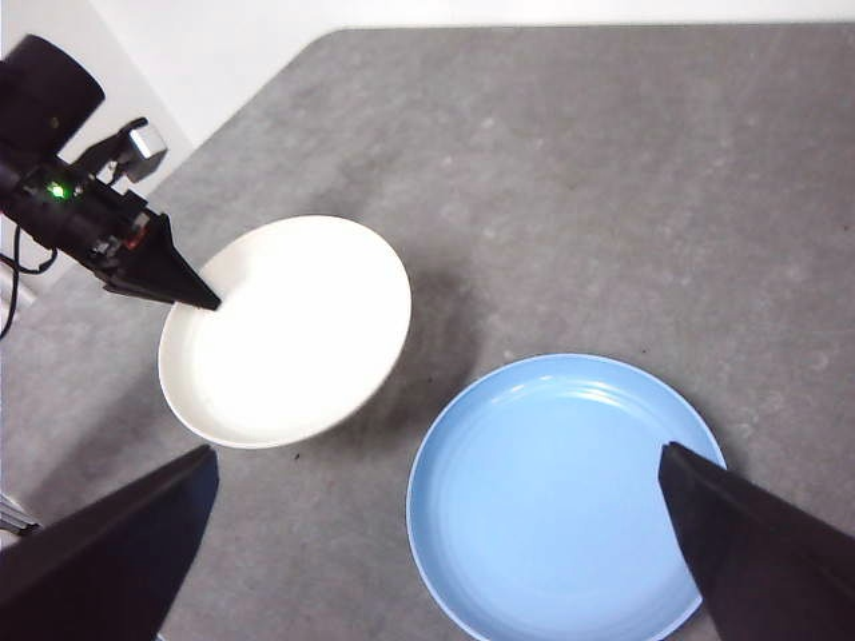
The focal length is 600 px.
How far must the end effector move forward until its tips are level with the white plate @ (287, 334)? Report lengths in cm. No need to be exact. Looks like 33 centimetres.
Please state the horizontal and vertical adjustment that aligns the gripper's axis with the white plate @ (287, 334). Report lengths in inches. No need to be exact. The gripper should go 5 inches to the left and 4 inches down.
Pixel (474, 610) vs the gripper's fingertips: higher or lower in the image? In the image, pixel (474, 610) appears lower than the gripper's fingertips.
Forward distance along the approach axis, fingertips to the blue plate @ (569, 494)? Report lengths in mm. Approximately 219 millimetres.
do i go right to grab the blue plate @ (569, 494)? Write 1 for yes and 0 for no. 1
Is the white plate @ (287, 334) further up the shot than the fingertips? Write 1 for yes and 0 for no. 1.
